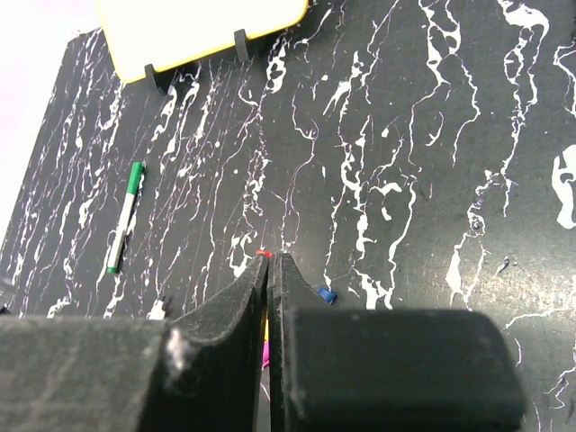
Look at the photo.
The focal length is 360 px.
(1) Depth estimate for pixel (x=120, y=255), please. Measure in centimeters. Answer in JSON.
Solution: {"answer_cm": 43.4}
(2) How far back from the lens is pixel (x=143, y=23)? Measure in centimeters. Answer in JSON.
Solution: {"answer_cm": 42.8}
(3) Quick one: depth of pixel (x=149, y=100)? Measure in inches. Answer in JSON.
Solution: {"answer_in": 19.2}
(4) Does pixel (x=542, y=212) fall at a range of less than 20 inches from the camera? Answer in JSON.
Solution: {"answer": true}
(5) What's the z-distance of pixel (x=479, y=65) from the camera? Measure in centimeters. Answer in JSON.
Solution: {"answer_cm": 25.7}
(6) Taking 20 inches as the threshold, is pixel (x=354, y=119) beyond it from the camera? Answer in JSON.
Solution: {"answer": false}
